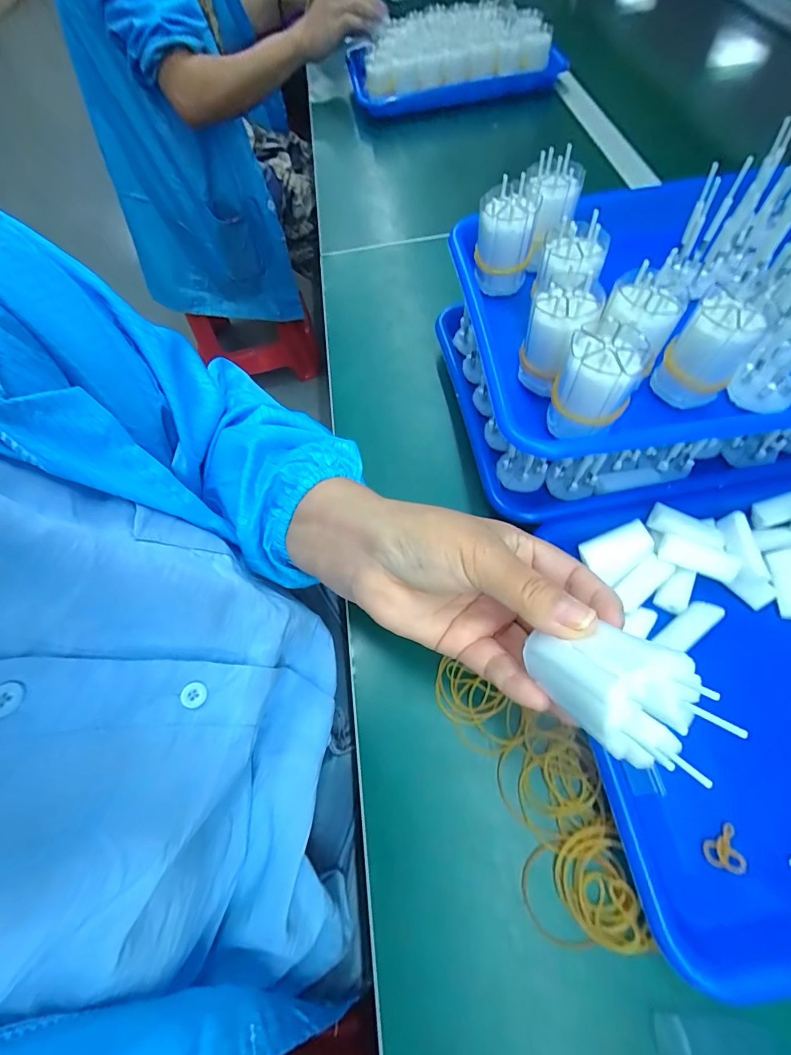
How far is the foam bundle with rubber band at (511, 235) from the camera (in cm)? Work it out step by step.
Edges: (523, 173), (506, 296)
Physical size ≈ 9.1 cm
Size in pixels = √((523 − 506)² + (296 − 173)²) = 124 px
Focal length ≈ 430 px
Depth = focal length × physical size ÷ size in pixels = 430 × 9.1 ÷ 124 = 31.6 cm
